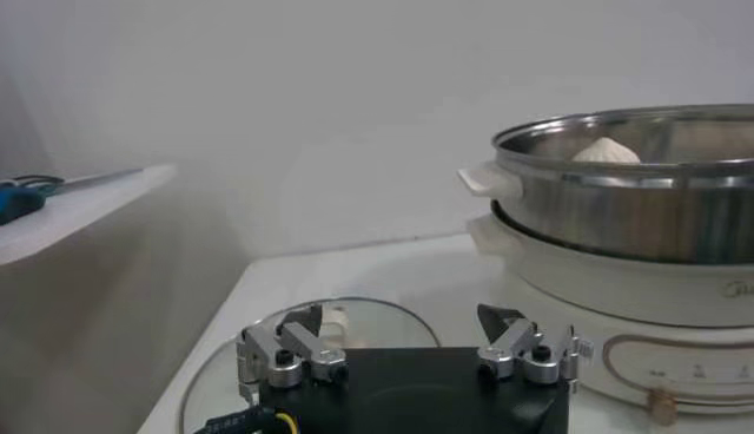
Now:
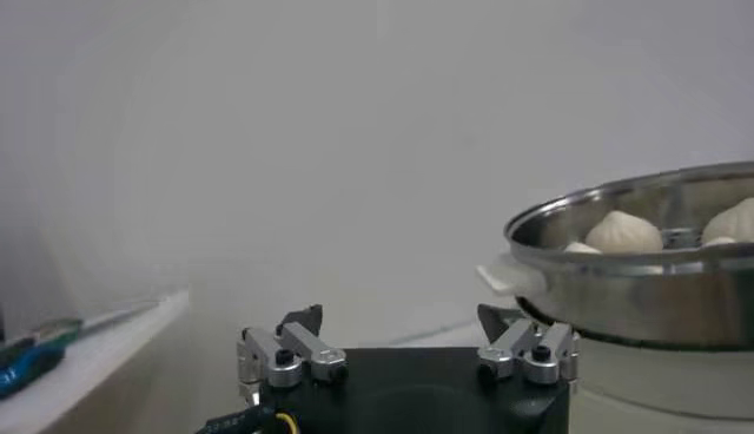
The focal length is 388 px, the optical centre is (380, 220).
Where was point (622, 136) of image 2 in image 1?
[632, 70]
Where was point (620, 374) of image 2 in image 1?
[573, 278]
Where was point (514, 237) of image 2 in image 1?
[501, 145]
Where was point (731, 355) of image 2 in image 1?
[673, 266]
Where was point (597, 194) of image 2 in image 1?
[592, 120]
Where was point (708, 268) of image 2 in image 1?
[677, 184]
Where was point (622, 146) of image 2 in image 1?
[629, 81]
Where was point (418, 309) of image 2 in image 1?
[398, 215]
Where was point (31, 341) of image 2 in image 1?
[11, 185]
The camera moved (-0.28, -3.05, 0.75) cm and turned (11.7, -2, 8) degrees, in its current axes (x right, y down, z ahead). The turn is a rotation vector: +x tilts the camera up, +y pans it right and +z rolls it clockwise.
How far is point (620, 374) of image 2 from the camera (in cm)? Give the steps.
Match in image 1: (573, 278)
Lens distortion: small
Corrected for the turn = (573, 278) rotated by (-11.7, 2, -8) degrees = (612, 333)
Parallax in y = 333 - 374 = -41 px
Pixels from centre = 333 - 220 = 113 px
Depth = (focal length × move down - pixels from centre × move ahead) / parallax = (388 × (-3.05) - 113 × 0.75) / (-41) = (-1183.4 - 84.75) / (-41) = -1268.15 / (-41) = 30.9 cm
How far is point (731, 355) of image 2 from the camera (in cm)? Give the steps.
Match in image 1: (673, 266)
Lens distortion: small
Corrected for the turn = (673, 266) rotated by (-11.7, 2, -8) degrees = (716, 306)
Parallax in y = 306 - 355 = -49 px
Pixels from centre = 306 - 220 = 86 px
Depth = (focal length × move down - pixels from centre × move ahead) / parallax = (388 × (-3.05) - 86 × 0.75) / (-49) = (-1183.4 - 64.5) / (-49) = -1247.9 / (-49) = 25.5 cm
